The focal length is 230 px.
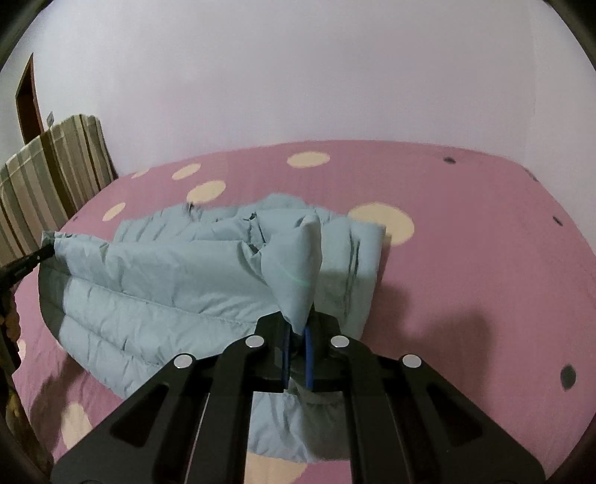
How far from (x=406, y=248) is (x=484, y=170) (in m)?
0.410

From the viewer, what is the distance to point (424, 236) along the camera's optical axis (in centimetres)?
30.1

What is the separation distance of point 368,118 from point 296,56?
0.907ft

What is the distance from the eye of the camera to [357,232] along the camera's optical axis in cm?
28.0

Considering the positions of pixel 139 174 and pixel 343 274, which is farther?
pixel 139 174

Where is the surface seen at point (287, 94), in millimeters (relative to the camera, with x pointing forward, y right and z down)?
(578, -34, -435)

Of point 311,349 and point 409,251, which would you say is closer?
point 311,349

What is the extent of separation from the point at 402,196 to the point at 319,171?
7.45 inches

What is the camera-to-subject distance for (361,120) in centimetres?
58.7

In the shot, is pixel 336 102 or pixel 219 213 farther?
pixel 336 102

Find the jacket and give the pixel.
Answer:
(168,283)

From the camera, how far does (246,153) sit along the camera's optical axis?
0.654 metres

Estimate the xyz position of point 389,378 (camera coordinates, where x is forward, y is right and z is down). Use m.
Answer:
(0.066, 0.031, 0.047)

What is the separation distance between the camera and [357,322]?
20.0cm

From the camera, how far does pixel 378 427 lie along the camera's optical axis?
1.69 inches

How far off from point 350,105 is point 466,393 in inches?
26.75

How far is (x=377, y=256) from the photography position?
257mm

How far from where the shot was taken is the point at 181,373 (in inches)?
2.42
